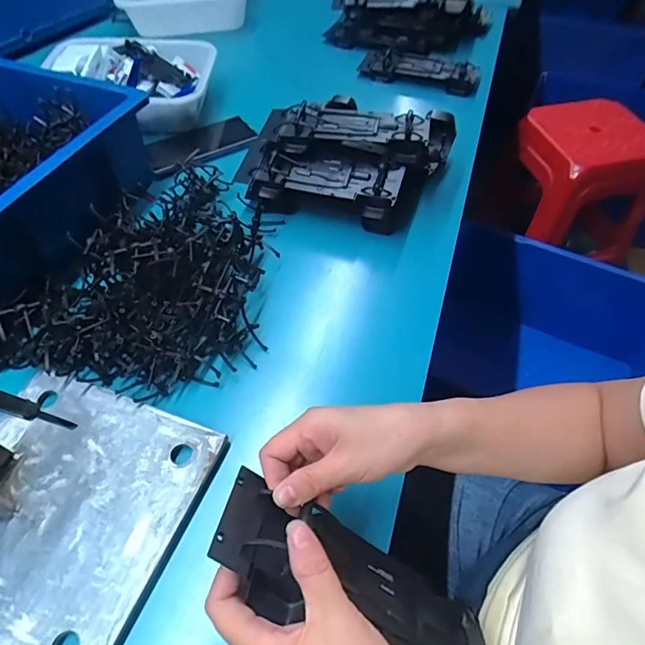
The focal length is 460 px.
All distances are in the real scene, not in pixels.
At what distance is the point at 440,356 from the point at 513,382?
0.797 feet

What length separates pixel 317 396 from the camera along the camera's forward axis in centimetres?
42.2

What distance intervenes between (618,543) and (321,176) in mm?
423

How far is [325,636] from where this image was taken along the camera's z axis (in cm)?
21.4

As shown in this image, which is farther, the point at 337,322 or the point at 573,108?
the point at 573,108

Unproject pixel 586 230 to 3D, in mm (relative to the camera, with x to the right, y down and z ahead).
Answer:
(787, -273, 1364)

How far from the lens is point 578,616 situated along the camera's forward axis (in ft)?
0.711

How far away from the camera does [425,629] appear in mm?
273

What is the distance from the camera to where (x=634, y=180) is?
1076mm

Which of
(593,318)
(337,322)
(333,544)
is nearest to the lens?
(333,544)

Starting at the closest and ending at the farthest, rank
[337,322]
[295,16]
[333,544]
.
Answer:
[333,544], [337,322], [295,16]

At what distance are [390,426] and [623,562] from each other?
0.129 m

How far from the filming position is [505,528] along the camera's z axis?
492 mm

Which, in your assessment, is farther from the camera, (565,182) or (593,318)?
(593,318)

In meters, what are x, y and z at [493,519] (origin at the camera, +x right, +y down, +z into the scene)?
(0.187, 0.215, 0.500)

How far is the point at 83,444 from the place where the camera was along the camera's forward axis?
1.237 ft

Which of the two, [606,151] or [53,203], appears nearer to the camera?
[53,203]

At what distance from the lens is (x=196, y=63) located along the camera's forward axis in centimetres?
69.3

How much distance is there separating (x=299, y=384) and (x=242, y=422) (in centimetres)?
6.4

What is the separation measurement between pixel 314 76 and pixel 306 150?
40.9 cm

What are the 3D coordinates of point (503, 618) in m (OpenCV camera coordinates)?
(0.128, 0.210, 0.325)

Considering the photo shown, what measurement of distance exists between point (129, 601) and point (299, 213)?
1.319ft

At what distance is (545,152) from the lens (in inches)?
40.71
